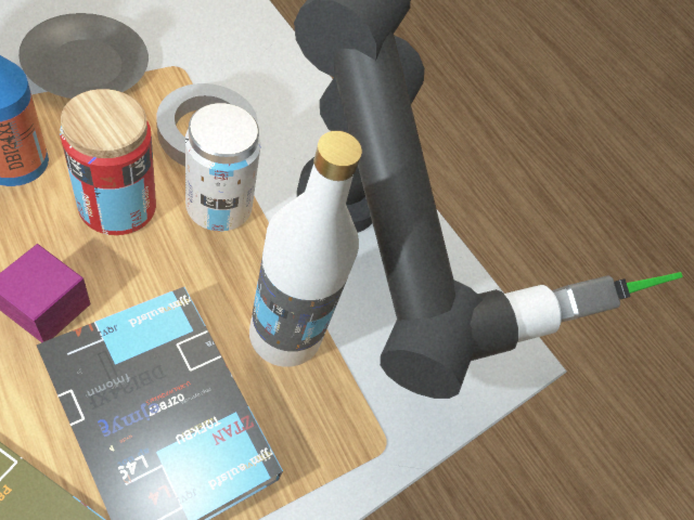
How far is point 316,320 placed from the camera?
60.4 centimetres

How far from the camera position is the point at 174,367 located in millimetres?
631

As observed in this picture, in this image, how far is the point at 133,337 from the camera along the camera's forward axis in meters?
0.638

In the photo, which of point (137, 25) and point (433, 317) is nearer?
point (433, 317)

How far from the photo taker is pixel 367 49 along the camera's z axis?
1.856 ft

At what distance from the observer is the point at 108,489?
568 millimetres

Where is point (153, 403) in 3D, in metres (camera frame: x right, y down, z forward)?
(-0.172, 0.128, 0.611)

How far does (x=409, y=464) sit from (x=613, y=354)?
115.2 centimetres

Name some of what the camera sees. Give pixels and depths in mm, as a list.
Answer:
- jar [110,160]: 623 mm
- plate [82,54]: 840 mm
- cube [39,293]: 621 mm
- bottle [307,258]: 522 mm

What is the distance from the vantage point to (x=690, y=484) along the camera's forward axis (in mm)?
1512

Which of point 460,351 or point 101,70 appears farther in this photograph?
point 101,70

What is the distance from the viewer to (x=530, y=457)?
147.2cm

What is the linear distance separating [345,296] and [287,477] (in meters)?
0.205

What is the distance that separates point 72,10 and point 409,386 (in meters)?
0.651

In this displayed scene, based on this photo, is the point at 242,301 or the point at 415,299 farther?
the point at 242,301

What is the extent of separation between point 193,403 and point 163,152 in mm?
319

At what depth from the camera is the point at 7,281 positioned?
0.620 meters

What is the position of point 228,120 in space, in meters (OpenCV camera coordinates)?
(-0.115, -0.136, 0.665)
